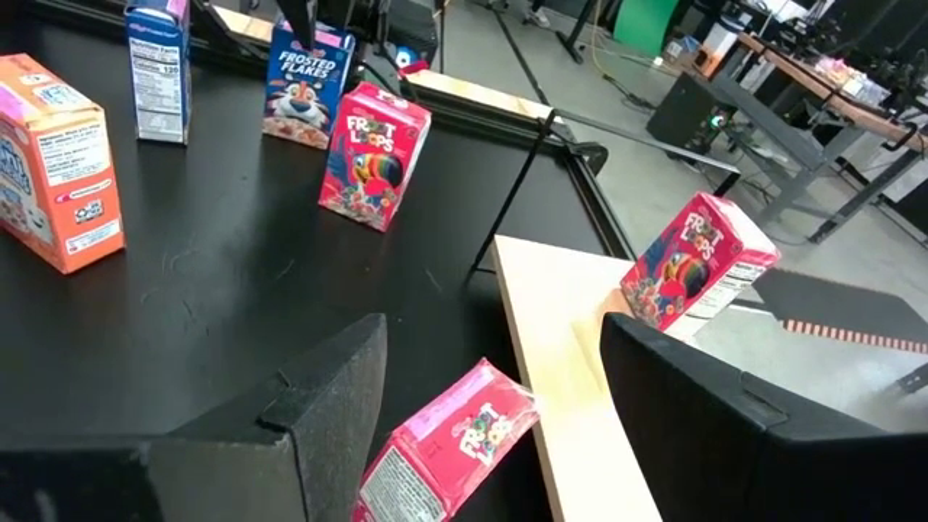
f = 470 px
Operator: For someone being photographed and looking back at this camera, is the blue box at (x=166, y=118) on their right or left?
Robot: right
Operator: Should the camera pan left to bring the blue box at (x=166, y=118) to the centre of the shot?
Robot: yes
